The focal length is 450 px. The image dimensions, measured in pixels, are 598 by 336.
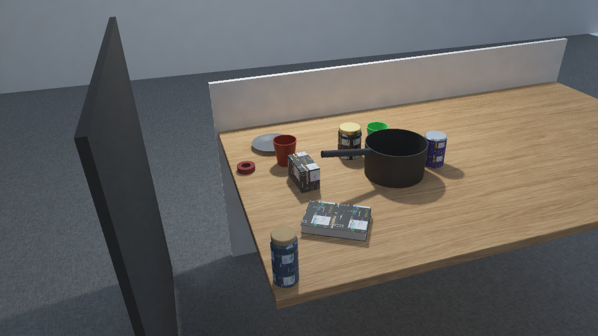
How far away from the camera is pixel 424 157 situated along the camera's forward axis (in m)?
1.41

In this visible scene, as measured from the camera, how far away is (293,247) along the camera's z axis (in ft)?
3.33

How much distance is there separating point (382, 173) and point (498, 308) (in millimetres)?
885

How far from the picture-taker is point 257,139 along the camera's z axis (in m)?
1.73

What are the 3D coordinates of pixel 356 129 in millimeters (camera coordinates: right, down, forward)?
(195, -134, 1554)

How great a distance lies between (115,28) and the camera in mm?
1452

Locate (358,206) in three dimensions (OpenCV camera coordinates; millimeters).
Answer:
(172, 110, 1305)

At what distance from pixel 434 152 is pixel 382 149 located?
17.4 centimetres

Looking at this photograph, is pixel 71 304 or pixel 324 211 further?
pixel 71 304

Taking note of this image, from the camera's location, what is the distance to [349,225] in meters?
1.23

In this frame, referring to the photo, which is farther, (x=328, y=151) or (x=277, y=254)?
(x=328, y=151)

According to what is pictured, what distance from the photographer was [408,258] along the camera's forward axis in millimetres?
1150

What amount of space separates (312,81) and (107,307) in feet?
4.19

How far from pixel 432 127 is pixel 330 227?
31.72 inches

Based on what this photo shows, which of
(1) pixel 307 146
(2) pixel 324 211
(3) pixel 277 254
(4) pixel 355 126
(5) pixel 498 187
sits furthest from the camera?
(1) pixel 307 146

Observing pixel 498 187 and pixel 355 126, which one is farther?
pixel 355 126

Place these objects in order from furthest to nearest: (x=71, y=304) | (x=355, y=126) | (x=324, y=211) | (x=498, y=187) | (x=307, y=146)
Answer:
(x=71, y=304) > (x=307, y=146) > (x=355, y=126) > (x=498, y=187) > (x=324, y=211)

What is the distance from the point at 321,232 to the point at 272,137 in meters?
0.61

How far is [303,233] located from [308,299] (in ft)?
0.73

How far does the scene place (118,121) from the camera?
3.731 feet

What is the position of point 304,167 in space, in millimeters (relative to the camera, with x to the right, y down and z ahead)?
(18, -3, 1410)

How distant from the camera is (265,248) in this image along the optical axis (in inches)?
47.25

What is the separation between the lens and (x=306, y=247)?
1.20 meters
